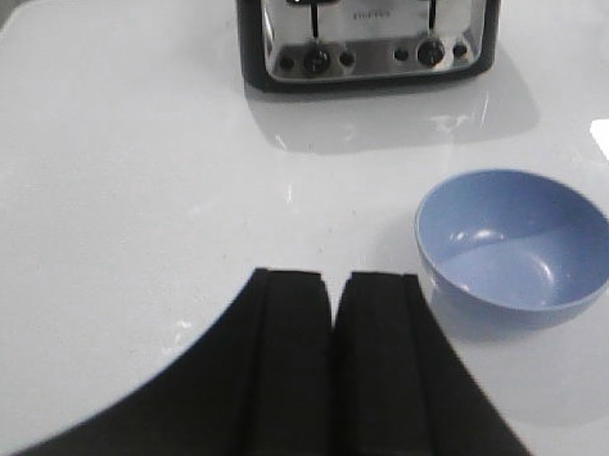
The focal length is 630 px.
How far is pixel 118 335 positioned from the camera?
453 mm

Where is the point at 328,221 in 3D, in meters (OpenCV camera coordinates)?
(0.020, -0.005, 0.518)

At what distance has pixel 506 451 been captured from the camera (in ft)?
0.243

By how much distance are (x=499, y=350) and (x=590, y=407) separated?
0.207 ft

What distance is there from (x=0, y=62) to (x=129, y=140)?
0.795ft

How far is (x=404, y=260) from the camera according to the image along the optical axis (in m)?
0.485

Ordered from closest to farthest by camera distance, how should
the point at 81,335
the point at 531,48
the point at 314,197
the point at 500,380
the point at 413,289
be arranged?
the point at 413,289
the point at 500,380
the point at 81,335
the point at 314,197
the point at 531,48

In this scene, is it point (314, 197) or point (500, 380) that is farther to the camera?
point (314, 197)

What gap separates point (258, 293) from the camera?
0.355 ft

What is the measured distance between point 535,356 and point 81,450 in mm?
397

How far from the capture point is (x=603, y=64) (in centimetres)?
66.1

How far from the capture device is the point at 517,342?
0.428m

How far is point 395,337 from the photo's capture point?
0.096m

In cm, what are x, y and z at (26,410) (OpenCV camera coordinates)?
(-17.3, 11.3, 41.8)

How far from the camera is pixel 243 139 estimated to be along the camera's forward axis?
1.983ft

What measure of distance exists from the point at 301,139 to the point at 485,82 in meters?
0.212

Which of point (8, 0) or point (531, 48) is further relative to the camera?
point (8, 0)

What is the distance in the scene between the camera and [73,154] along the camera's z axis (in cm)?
60.2

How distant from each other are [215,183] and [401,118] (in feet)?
0.640

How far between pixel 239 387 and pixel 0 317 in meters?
0.444

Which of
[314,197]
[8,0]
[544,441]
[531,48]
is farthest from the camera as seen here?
[8,0]

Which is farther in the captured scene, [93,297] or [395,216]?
[395,216]

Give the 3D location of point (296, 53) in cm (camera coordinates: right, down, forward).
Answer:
(-0.8, -17.2, 60.9)
